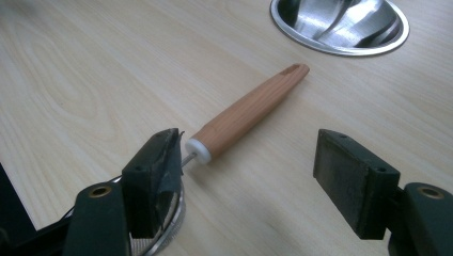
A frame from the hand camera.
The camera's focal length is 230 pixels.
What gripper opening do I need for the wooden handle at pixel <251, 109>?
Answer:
Roughly 22 mm.
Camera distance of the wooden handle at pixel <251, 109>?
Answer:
Roughly 159 mm.
